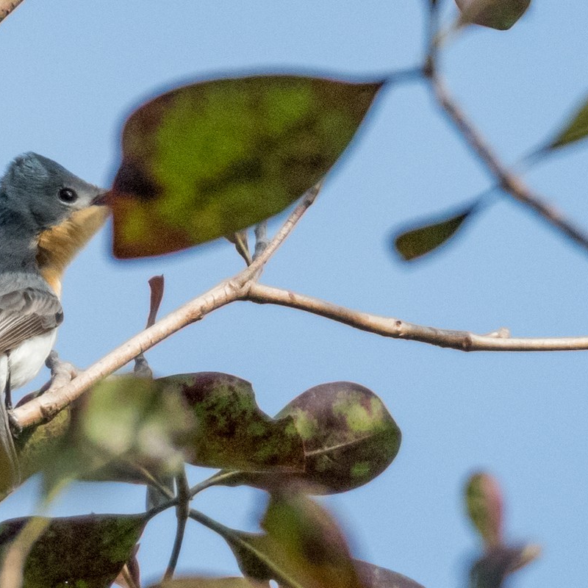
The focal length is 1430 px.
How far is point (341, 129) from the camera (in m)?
0.417
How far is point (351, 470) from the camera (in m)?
0.535
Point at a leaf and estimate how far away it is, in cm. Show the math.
Location: (227, 155)
Edges: (113, 211), (381, 84)
Apparent size = sqrt((381 - 113)^2 + (211 - 84)^2) = 297 px
Real size: about 8.7 cm
Depth = focal length * real size / apparent size = 1430 * 8.7 / 297 = 41.9 cm
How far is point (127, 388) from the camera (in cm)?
46.3
